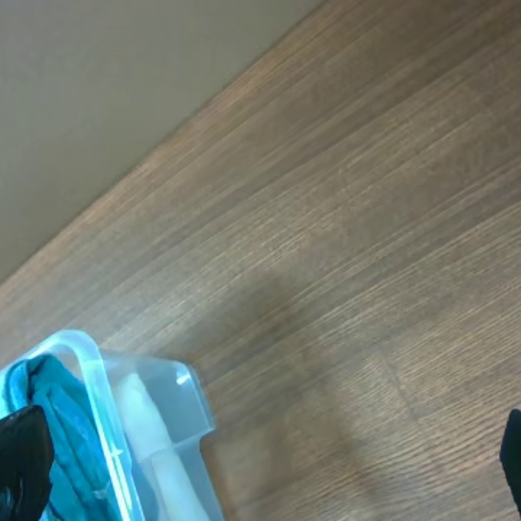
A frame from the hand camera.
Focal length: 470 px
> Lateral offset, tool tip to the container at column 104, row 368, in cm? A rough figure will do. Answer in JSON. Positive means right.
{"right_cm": -12}
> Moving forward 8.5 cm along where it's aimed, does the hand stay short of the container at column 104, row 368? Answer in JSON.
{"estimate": true}
